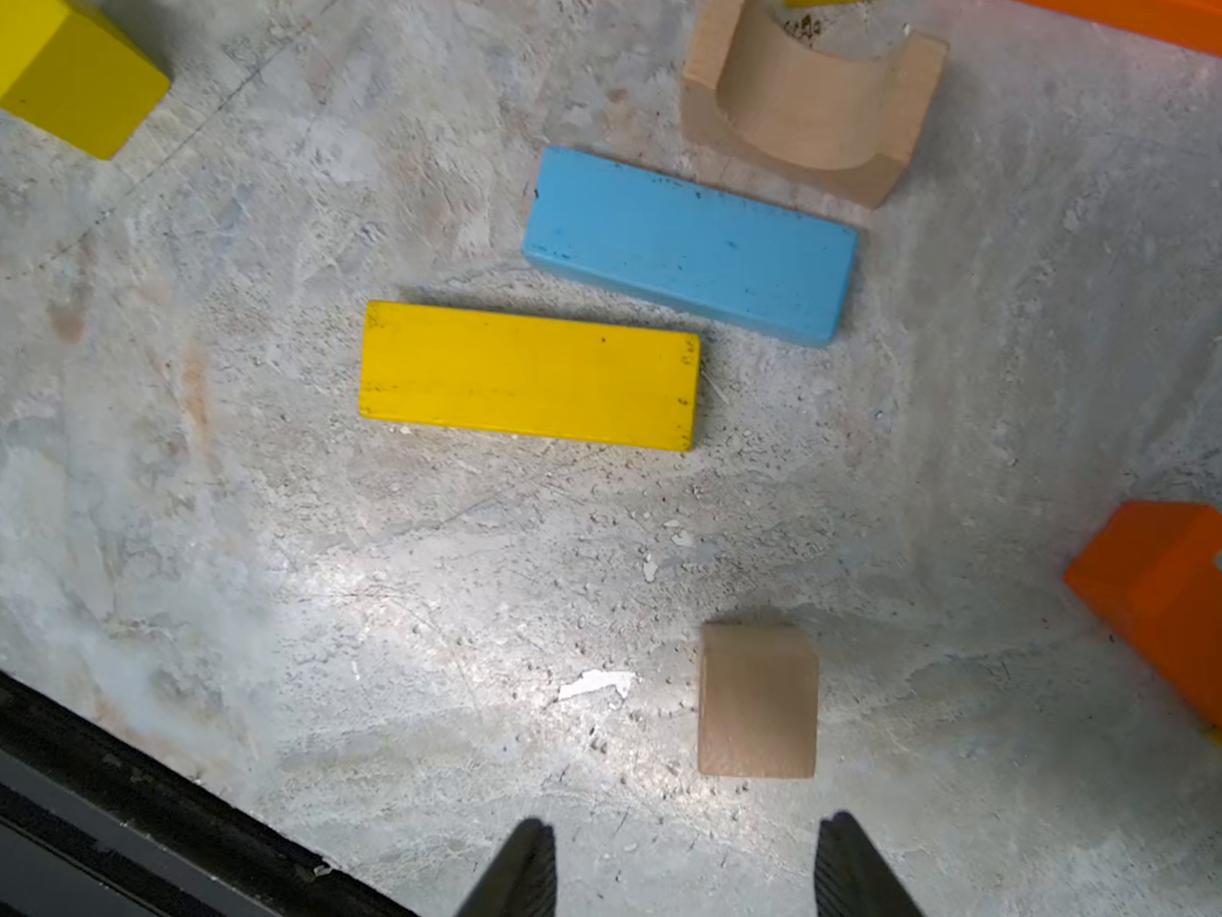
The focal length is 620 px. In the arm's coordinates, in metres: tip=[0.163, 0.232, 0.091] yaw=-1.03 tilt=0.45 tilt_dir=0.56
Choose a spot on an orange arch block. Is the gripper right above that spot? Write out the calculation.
Orange arch block: at (1217, 629)
Spot straight below the gripper: (669, 675)
Offset right in the picture ≈ 0.143 m
Offset up in the picture ≈ 0.019 m
Picture right, in the arm's axes = (cos(yaw), sin(yaw)) = (cos(-1.03), sin(-1.03)) = (0.515, -0.857)
Picture up, in the arm's axes = (-sin(yaw), cos(yaw)) = (0.857, 0.515)
Move = offset right × picture right + offset up × picture up = 0.143 × (0.515, -0.857) + 0.019 × (0.857, 0.515) = (0.090, -0.113) m
Target = tip + move = (0.163, 0.232) + (0.090, -0.113) = (0.253, 0.119) m
Distance to move = √(0.090² + (-0.113)²) = 0.144 m
Lined up (within 0.02 m)? 0.144 ≥ 0.02, so no
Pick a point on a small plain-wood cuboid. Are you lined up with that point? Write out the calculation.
Small plain-wood cuboid: at (756, 702)
Spot straight below the gripper: (669, 675)
Offset right in the picture ≈ 0.021 m
Offset up in the picture ≈ 0.002 m
Picture right, in the arm's axes = (cos(yaw), sin(yaw)) = (cos(-1.03), sin(-1.03)) = (0.515, -0.857)
Picture up, in the arm's axes = (-sin(yaw), cos(yaw)) = (0.857, 0.515)
Move = offset right × picture right + offset up × picture up = 0.021 × (0.515, -0.857) + 0.002 × (0.857, 0.515) = (0.013, -0.017) m
Target = tip + move = (0.163, 0.232) + (0.013, -0.017) = (0.176, 0.215) m
Distance to move = √(0.013² + (-0.017)²) = 0.021 m
Lined up (within 0.02 m)? 0.021 ≥ 0.02, so no
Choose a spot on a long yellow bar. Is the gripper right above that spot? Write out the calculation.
Long yellow bar: at (528, 374)
Spot straight below the gripper: (669, 675)
Offset right in the picture ≈ -0.039 m
Offset up in the picture ≈ 0.081 m
Picture right, in the arm's axes = (cos(yaw), sin(yaw)) = (cos(-1.03), sin(-1.03)) = (0.515, -0.857)
Picture up, in the arm's axes = (-sin(yaw), cos(yaw)) = (0.857, 0.515)
Move = offset right × picture right + offset up × picture up = -0.039 × (0.515, -0.857) + 0.081 × (0.857, 0.515) = (0.049, 0.075) m
Target = tip + move = (0.163, 0.232) + (0.049, 0.075) = (0.212, 0.307) m
Distance to move = √(0.049² + 0.075²) = 0.090 m
Lined up (within 0.02 m)? 0.090 ≥ 0.02, so no
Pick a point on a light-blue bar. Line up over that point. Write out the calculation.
Light-blue bar: at (692, 244)
Spot straight below the gripper: (669, 675)
Offset right in the picture ≈ 0.005 m
Offset up in the picture ≈ 0.113 m
Picture right, in the arm's axes = (cos(yaw), sin(yaw)) = (cos(-1.03), sin(-1.03)) = (0.515, -0.857)
Picture up, in the arm's axes = (-sin(yaw), cos(yaw)) = (0.857, 0.515)
Move = offset right × picture right + offset up × picture up = 0.005 × (0.515, -0.857) + 0.113 × (0.857, 0.515) = (0.099, 0.054) m
Target = tip + move = (0.163, 0.232) + (0.099, 0.054) = (0.262, 0.286) m
Distance to move = √(0.099² + 0.054²) = 0.113 m
Lined up already (within 0.02 m)? 0.113 ≥ 0.02, so no
